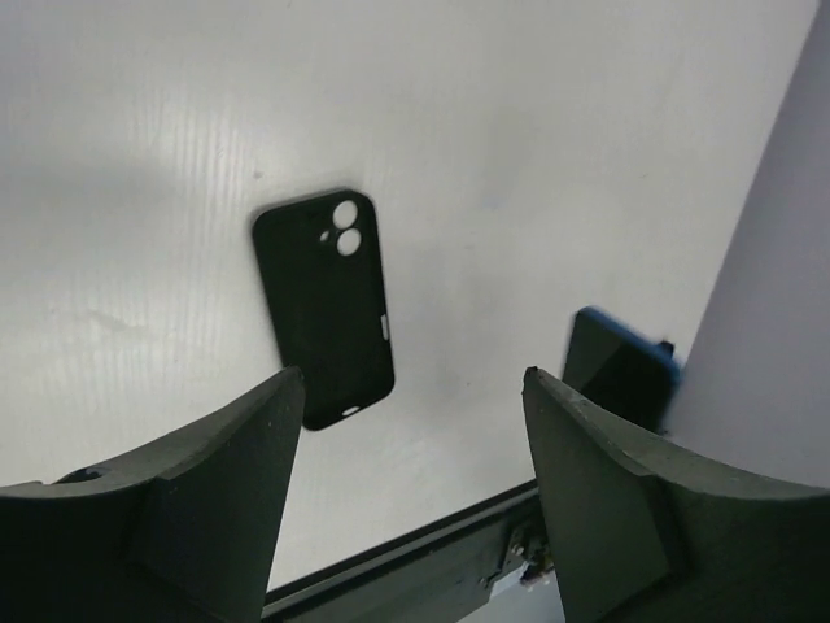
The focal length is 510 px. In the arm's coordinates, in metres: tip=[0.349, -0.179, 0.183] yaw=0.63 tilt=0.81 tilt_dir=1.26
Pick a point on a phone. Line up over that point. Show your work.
Phone: pixel (315, 243)
Spot straight below the gripper: (210, 247)
Gap right in the image ≈ 0.060 m
Gap up in the image ≈ -0.010 m
Image right, in the arm's axes = (cos(yaw), sin(yaw)) = (cos(0.63), sin(0.63)) = (0.808, 0.589)
Image up, in the arm's axes = (-sin(yaw), cos(yaw)) = (-0.589, 0.808)
Move = gap right × image right + gap up × image up = 0.060 × (0.808, 0.589) + (-0.010) × (-0.589, 0.808) = (0.054, 0.027) m
Target = tip + move = (0.349, -0.179) + (0.054, 0.027) = (0.403, -0.152) m
Distance to move = √(0.054² + 0.027²) = 0.060 m
Lined up before the move (within 0.02 m)? 0.060 ≥ 0.02, so no
